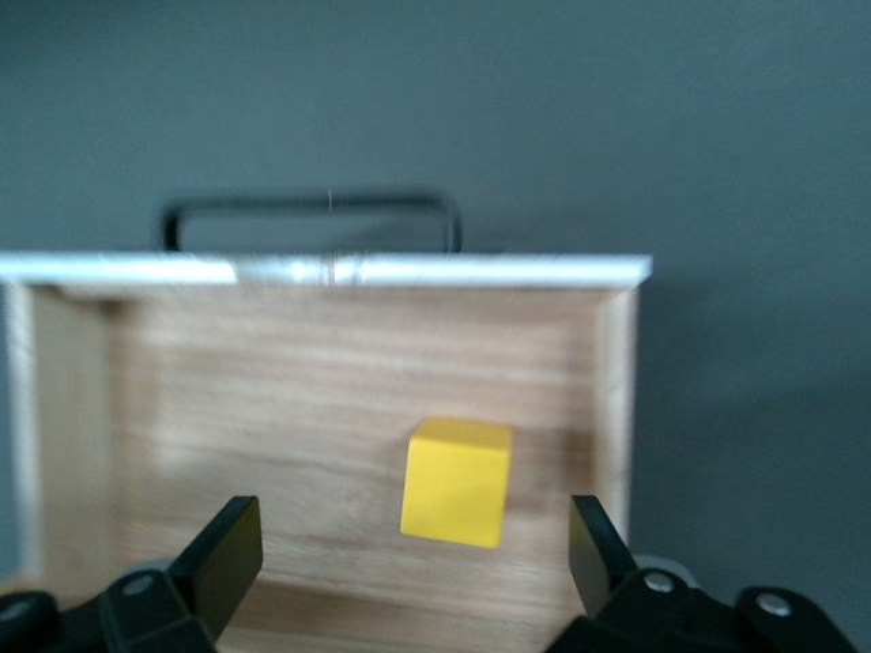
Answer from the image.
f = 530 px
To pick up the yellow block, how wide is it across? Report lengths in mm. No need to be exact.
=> 51 millimetres
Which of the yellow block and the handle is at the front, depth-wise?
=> the yellow block
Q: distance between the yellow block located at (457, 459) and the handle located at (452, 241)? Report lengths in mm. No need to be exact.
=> 181 millimetres
